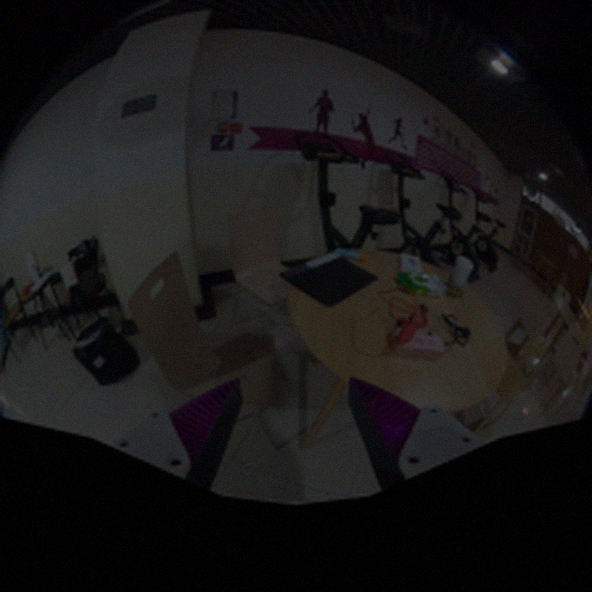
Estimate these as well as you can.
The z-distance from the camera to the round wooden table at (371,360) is 545 millimetres.
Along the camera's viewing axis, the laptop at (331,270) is 900 millimetres out.
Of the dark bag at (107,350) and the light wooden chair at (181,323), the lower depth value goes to the light wooden chair.
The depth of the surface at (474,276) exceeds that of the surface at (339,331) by 2081 millimetres.
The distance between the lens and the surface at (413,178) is 2113 millimetres.
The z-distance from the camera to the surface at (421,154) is 2365 millimetres.
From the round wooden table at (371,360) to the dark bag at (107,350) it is 1593 millimetres.
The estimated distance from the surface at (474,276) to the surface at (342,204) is 2328 millimetres.
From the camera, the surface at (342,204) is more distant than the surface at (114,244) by 1200 millimetres.
